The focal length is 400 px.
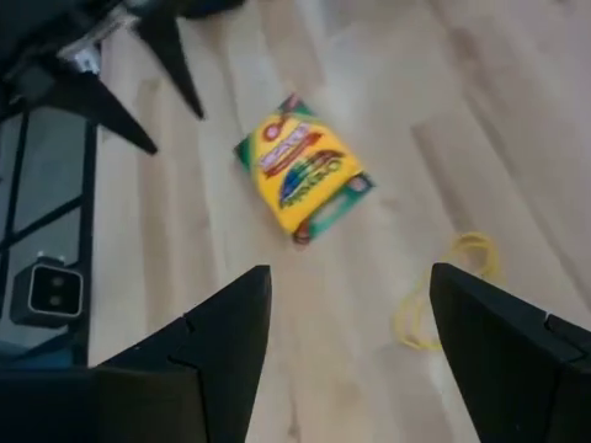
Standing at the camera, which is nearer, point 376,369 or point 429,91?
point 376,369

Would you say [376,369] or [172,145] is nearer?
[376,369]

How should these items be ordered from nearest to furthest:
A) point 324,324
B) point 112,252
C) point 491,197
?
point 491,197
point 324,324
point 112,252

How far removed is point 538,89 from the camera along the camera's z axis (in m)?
0.244

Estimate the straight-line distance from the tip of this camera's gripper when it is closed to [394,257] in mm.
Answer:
151

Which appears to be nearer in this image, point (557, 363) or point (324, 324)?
point (557, 363)

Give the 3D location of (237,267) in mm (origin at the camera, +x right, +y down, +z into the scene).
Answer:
(-44, 35, 311)

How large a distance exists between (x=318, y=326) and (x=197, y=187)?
0.574 feet

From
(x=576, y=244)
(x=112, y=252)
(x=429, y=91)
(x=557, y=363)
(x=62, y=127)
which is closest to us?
(x=557, y=363)

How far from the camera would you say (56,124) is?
230.6cm

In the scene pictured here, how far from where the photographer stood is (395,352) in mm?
231

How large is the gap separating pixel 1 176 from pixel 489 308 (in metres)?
2.903

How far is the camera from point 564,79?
238mm

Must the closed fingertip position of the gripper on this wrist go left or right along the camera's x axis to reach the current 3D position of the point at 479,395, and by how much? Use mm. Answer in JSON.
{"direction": "right", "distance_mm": 20}

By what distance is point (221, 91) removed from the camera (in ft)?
1.305

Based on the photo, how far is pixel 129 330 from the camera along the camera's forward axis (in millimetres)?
341

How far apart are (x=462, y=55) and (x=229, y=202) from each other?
0.692ft

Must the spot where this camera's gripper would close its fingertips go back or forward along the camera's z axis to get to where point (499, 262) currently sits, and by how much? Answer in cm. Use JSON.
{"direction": "forward", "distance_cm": 11.2}

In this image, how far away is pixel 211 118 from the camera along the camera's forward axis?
390 mm

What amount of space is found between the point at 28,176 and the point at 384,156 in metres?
2.469

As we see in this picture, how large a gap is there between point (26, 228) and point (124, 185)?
2.008 metres

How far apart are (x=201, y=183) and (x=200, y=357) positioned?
1.031 ft

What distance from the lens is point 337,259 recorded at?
10.68 inches

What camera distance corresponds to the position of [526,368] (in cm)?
6.5

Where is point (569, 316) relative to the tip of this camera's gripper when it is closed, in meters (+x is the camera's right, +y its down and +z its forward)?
(0.122, 0.031, 0.087)

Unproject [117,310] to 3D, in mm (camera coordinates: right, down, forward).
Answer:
(-153, 77, 356)

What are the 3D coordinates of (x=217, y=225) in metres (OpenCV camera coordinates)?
(-0.064, 0.003, 0.335)
